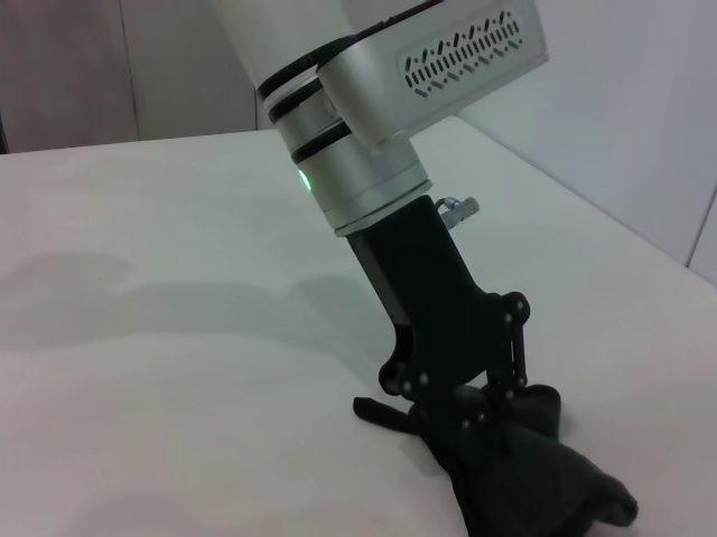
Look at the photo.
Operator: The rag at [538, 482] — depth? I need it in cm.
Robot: 32.7 centimeters from the camera.
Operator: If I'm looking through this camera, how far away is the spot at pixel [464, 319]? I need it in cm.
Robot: Somewhere near 33.8 centimeters.
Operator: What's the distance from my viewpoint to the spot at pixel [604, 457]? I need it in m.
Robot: Depth: 0.396 meters.
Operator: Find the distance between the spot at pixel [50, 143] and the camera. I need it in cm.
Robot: I'd say 153.4 centimeters.
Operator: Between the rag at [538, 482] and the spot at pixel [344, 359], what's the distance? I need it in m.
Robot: About 0.162 meters, straight-line.
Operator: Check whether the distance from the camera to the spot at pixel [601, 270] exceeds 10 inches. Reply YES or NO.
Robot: YES.
